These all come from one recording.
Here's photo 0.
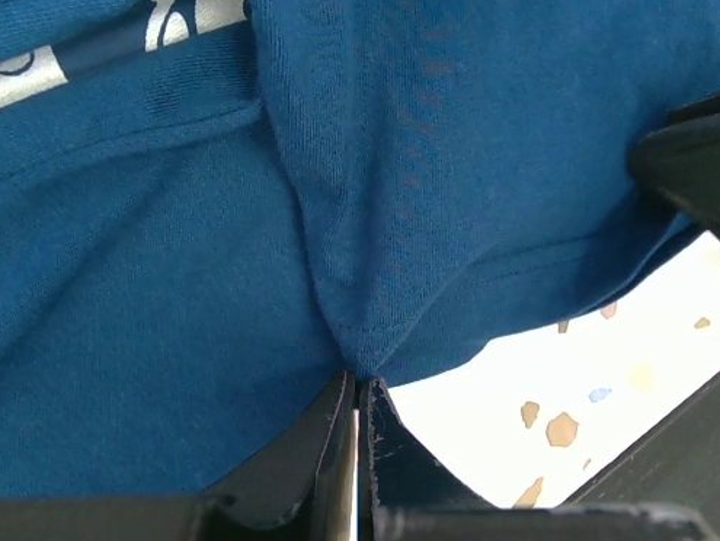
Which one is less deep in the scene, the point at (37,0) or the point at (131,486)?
the point at (37,0)

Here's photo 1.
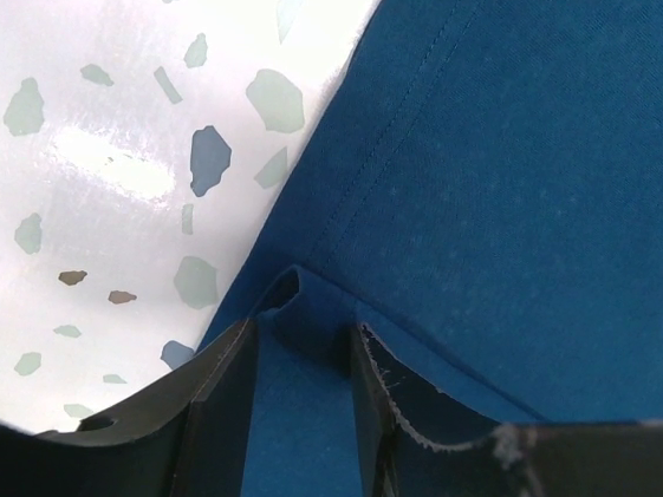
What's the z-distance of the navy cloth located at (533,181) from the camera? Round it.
16cm

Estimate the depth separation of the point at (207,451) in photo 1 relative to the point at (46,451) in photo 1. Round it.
4cm

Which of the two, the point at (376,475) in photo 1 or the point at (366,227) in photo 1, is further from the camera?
the point at (366,227) in photo 1

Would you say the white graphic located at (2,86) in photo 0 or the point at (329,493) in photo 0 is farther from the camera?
the white graphic located at (2,86) in photo 0

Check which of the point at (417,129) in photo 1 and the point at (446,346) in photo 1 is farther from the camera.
the point at (446,346) in photo 1

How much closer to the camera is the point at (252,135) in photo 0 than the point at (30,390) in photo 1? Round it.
3cm

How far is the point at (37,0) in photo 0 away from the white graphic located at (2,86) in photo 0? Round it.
3cm

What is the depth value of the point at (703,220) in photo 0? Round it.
15cm

